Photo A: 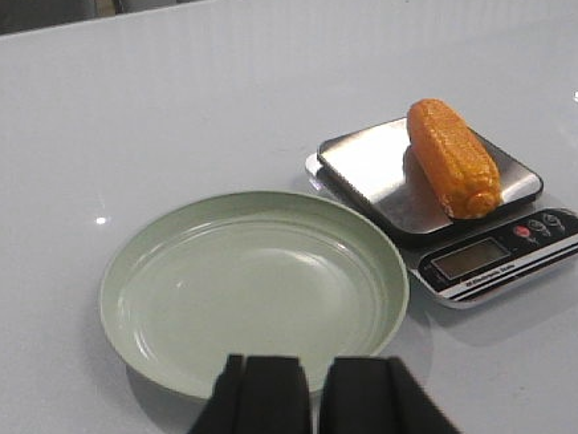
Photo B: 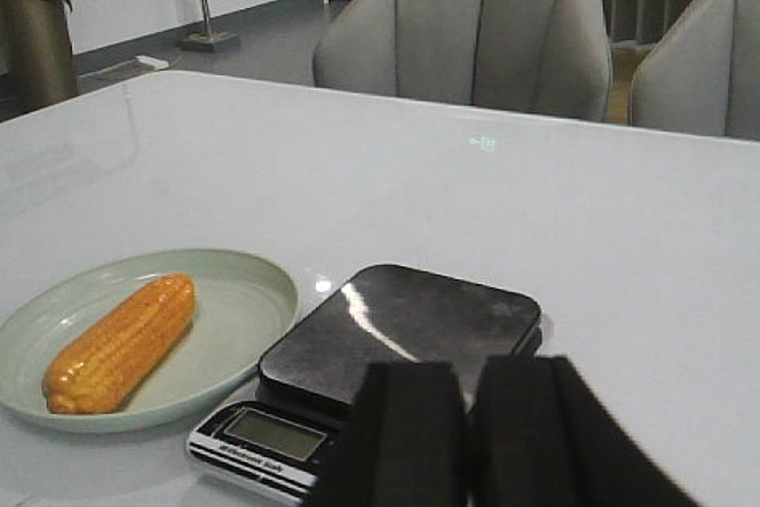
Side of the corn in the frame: left.
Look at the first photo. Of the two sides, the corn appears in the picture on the right.
